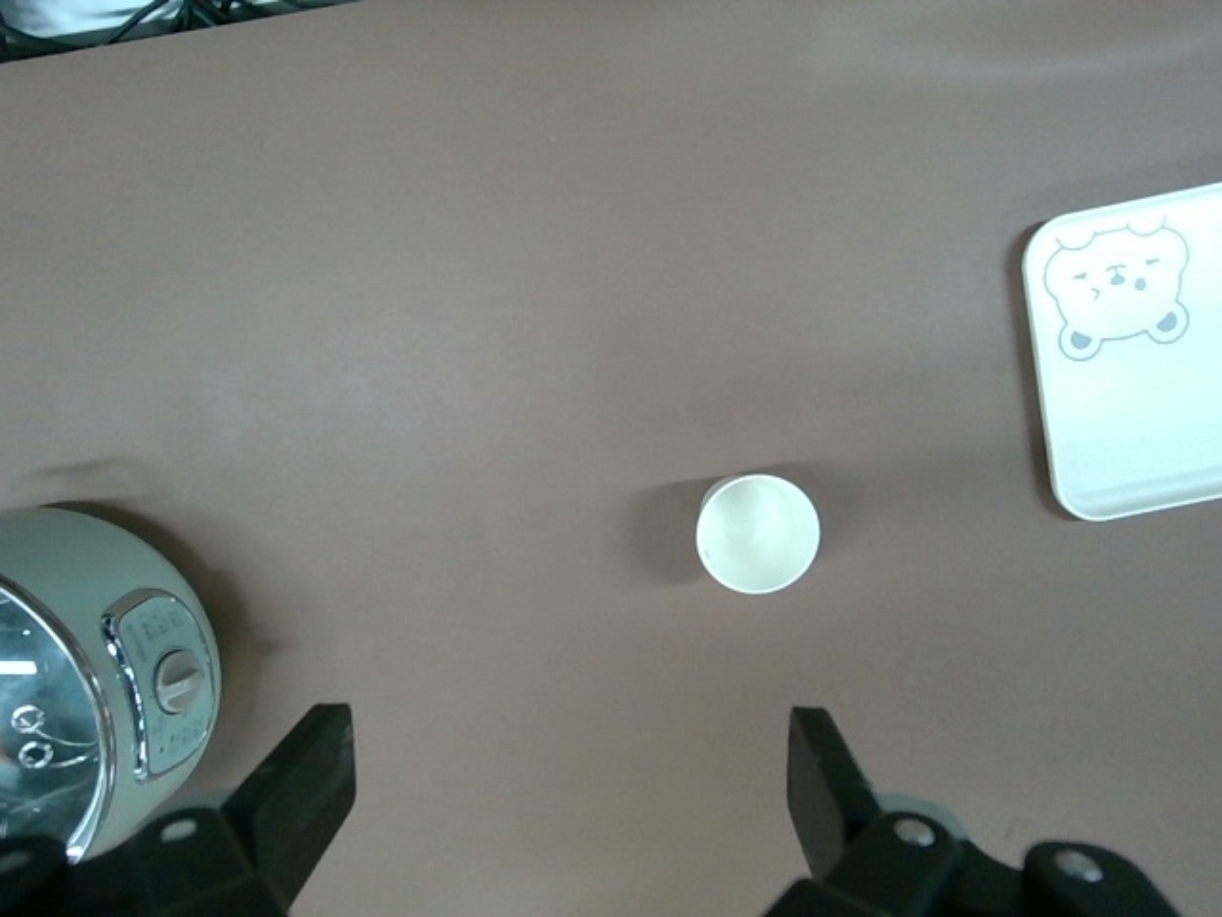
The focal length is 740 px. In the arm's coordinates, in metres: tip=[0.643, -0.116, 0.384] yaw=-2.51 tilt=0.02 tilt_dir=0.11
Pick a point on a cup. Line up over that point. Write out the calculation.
Cup: pixel (757, 526)
Spot straight below the gripper: (612, 509)
Offset right in the picture ≈ 0.099 m
Offset up in the picture ≈ -0.007 m
Picture right, in the arm's axes = (cos(yaw), sin(yaw)) = (cos(-2.51), sin(-2.51)) = (-0.807, -0.590)
Picture up, in the arm's axes = (-sin(yaw), cos(yaw)) = (0.590, -0.807)
Move = offset right * picture right + offset up * picture up = 0.099 * (-0.807, -0.590) + (-0.007) * (0.590, -0.807) = (-0.084, -0.053) m
Goal = tip + move = (0.643, -0.116) + (-0.084, -0.053) = (0.559, -0.169) m
Length of the move = sqrt((-0.084)^2 + (-0.053)^2) = 0.099 m
Lined up to begin with (within 0.02 m)? 0.099 >= 0.02, so no
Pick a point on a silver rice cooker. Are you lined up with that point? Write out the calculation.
Silver rice cooker: pixel (107, 644)
Spot straight below the gripper: (612, 509)
Offset right in the picture ≈ -0.306 m
Offset up in the picture ≈ -0.061 m
Picture right, in the arm's axes = (cos(yaw), sin(yaw)) = (cos(-2.51), sin(-2.51)) = (-0.807, -0.590)
Picture up, in the arm's axes = (-sin(yaw), cos(yaw)) = (0.590, -0.807)
Move = offset right * picture right + offset up * picture up = -0.306 * (-0.807, -0.590) + (-0.061) * (0.590, -0.807) = (0.211, 0.230) m
Goal = tip + move = (0.643, -0.116) + (0.211, 0.230) = (0.854, 0.114) m
Length of the move = sqrt(0.211^2 + 0.230^2) = 0.312 m
Lined up (within 0.02 m)? 0.312 >= 0.02, so no
